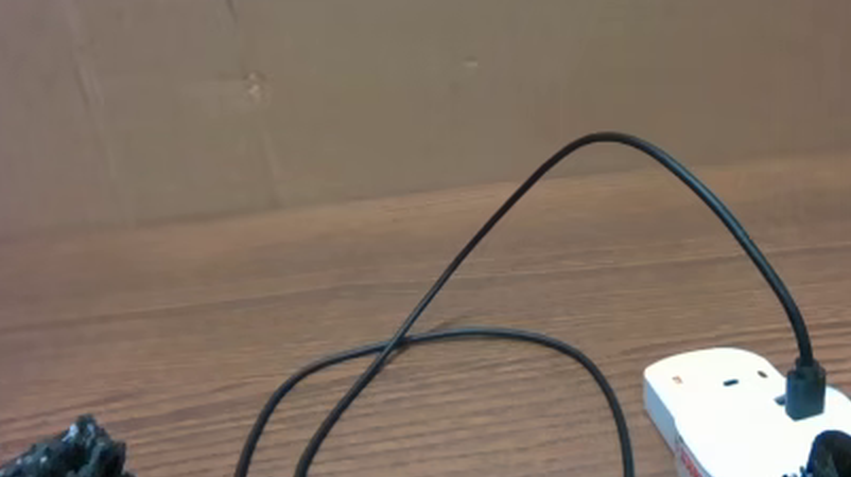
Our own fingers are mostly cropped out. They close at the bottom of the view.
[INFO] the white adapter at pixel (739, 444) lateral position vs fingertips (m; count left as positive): -0.100
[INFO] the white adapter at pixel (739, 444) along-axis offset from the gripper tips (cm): 12.7
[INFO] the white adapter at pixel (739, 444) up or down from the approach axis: down
